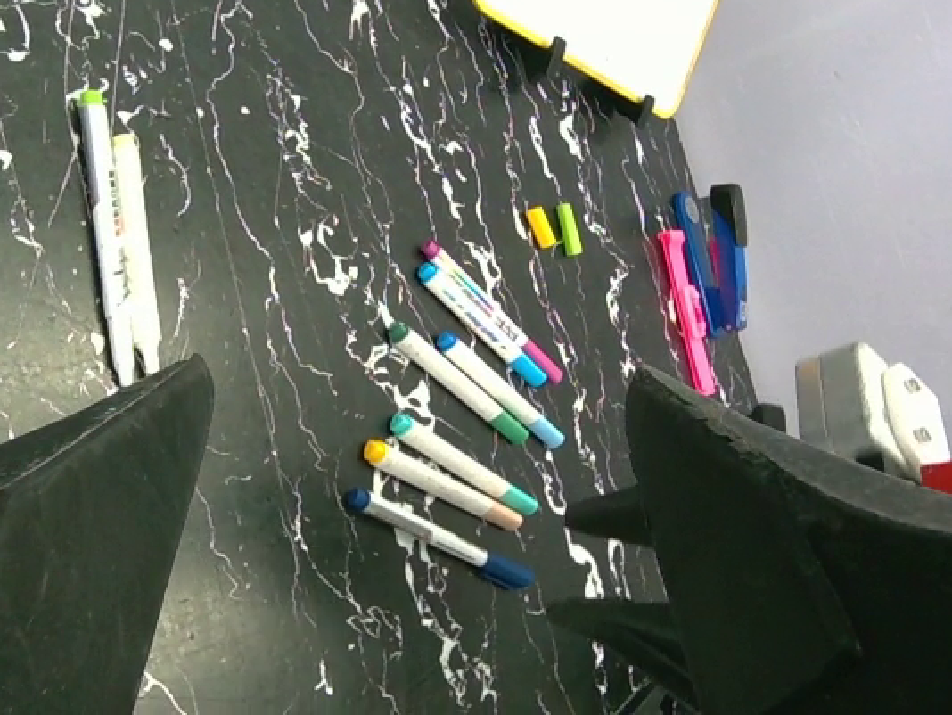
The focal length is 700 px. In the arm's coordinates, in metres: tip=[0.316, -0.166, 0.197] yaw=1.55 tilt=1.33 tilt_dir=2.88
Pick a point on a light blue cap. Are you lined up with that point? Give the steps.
Light blue cap: pixel (548, 434)
Where the gripper would land if lowered vertically: (85, 457)
Offset right in the picture ~ 0.287 m
Offset up in the picture ~ 0.042 m
Picture right, in the arm's axes = (cos(yaw), sin(yaw)) = (cos(1.55), sin(1.55)) = (0.021, 1.000)
Picture up, in the arm's axes = (-sin(yaw), cos(yaw)) = (-1.000, 0.021)
Move = offset right * picture right + offset up * picture up = 0.287 * (0.021, 1.000) + 0.042 * (-1.000, 0.021) = (-0.036, 0.288) m
Target = tip + move = (0.316, -0.166) + (-0.036, 0.288) = (0.280, 0.122) m
Distance to move = sqrt((-0.036)**2 + 0.288**2) = 0.290 m
Lined up (within 0.02 m)? 0.290 >= 0.02, so no
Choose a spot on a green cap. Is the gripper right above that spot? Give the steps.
Green cap: pixel (512, 430)
Where the gripper would land if lowered vertically: (85, 457)
Offset right in the picture ~ 0.251 m
Offset up in the picture ~ 0.040 m
Picture right, in the arm's axes = (cos(yaw), sin(yaw)) = (cos(1.55), sin(1.55)) = (0.021, 1.000)
Picture up, in the arm's axes = (-sin(yaw), cos(yaw)) = (-1.000, 0.021)
Move = offset right * picture right + offset up * picture up = 0.251 * (0.021, 1.000) + 0.040 * (-1.000, 0.021) = (-0.035, 0.252) m
Target = tip + move = (0.316, -0.166) + (-0.035, 0.252) = (0.281, 0.086) m
Distance to move = sqrt((-0.035)**2 + 0.252**2) = 0.254 m
Lined up (within 0.02 m)? 0.254 >= 0.02, so no
